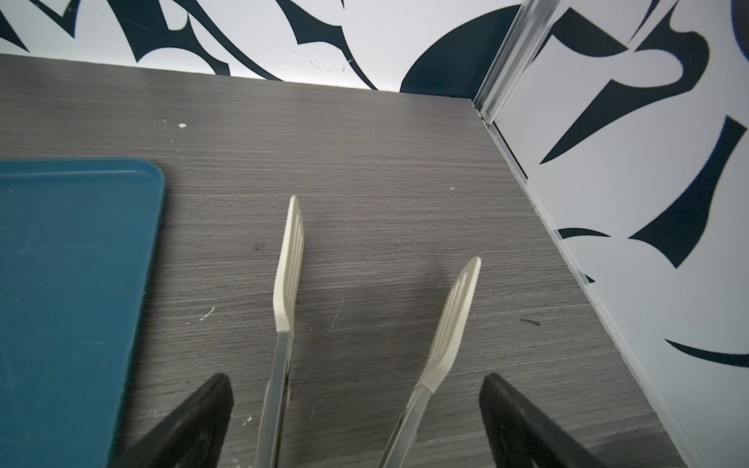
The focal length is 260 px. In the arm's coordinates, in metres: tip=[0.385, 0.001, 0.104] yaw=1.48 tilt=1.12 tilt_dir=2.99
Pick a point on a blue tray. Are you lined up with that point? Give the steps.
Blue tray: pixel (79, 208)
Where the gripper would land if lowered straight down: (338, 414)
Offset right in the picture ≈ -0.213 m
Offset up in the picture ≈ 0.130 m
Picture right, in the arm's axes = (cos(yaw), sin(yaw)) = (cos(1.48), sin(1.48)) = (0.091, 0.996)
Picture up, in the arm's axes = (-sin(yaw), cos(yaw)) = (-0.996, 0.091)
Move = offset right × picture right + offset up × picture up = -0.213 × (0.091, 0.996) + 0.130 × (-0.996, 0.091) = (-0.149, -0.200) m
Target = tip + move = (0.385, 0.001) + (-0.149, -0.200) = (0.236, -0.199) m
Length of the move = √((-0.149)² + (-0.200)²) = 0.249 m
Lined up (within 0.02 m)? 0.249 ≥ 0.02, so no
